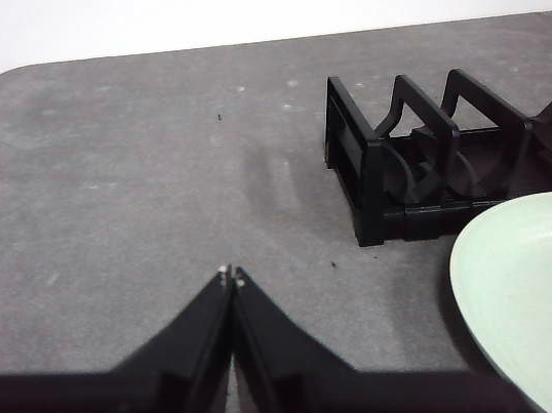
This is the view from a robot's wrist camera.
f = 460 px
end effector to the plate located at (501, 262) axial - 151 millimetres
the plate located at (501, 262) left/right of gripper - right
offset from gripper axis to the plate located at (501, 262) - right 166 millimetres, down 73 millimetres
